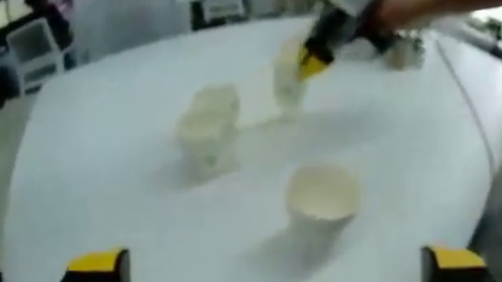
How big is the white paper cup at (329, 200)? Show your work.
Physical size ≈ 7.0 cm
Edge pixels: (286, 200), (360, 200)
Apparent size = 360 − 286 = 74 px
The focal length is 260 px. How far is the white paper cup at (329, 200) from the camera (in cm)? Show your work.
Distance from the camera = focal length × physical size ÷ apparent size = 260 × 7.0 ÷ 74 = 24.6 cm
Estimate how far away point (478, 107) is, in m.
0.590
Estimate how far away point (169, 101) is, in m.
0.558
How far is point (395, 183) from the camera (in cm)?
36.7
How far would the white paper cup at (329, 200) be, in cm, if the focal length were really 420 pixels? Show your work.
Distance from the camera = focal length × physical size ÷ apparent size = 420 × 7.0 ÷ 74 = 39.7 cm
